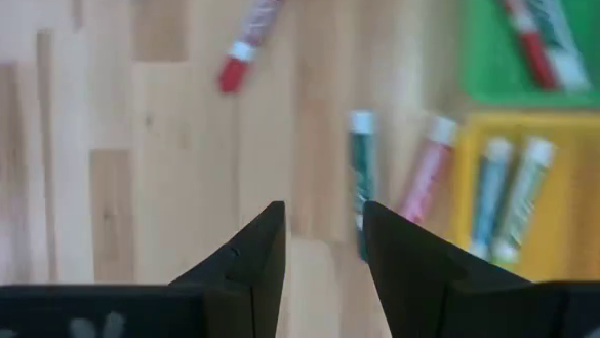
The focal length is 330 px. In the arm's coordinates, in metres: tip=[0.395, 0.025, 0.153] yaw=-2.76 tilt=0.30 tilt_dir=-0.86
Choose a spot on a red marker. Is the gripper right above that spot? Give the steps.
Red marker: at (265, 10)
Going straight down, the gripper lands at: (325, 163)
Offset right in the picture ≈ -0.047 m
Offset up in the picture ≈ 0.117 m
Picture right, in the arm's axes = (cos(yaw), sin(yaw)) = (cos(-2.76), sin(-2.76)) = (-0.928, -0.372)
Picture up, in the arm's axes = (-sin(yaw), cos(yaw)) = (0.372, -0.928)
Move = offset right * picture right + offset up * picture up = -0.047 * (-0.928, -0.372) + 0.117 * (0.372, -0.928) = (0.087, -0.091) m
Goal = tip + move = (0.395, 0.025) + (0.087, -0.091) = (0.482, -0.066) m
Length of the move = sqrt(0.087^2 + (-0.091)^2) = 0.126 m
Lined up (within 0.02 m)? 0.126 >= 0.02, so no
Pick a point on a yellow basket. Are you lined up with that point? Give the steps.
Yellow basket: at (570, 250)
Going straight down, the gripper lands at: (325, 163)
Offset right in the picture ≈ 0.188 m
Offset up in the picture ≈ -0.064 m
Picture right, in the arm's axes = (cos(yaw), sin(yaw)) = (cos(-2.76), sin(-2.76)) = (-0.928, -0.372)
Picture up, in the arm's axes = (-sin(yaw), cos(yaw)) = (0.372, -0.928)
Move = offset right * picture right + offset up * picture up = 0.188 * (-0.928, -0.372) + (-0.064) * (0.372, -0.928) = (-0.198, -0.011) m
Goal = tip + move = (0.395, 0.025) + (-0.198, -0.011) = (0.197, 0.014) m
Length of the move = sqrt((-0.198)^2 + (-0.011)^2) = 0.198 m
Lined up (within 0.02 m)? 0.198 >= 0.02, so no
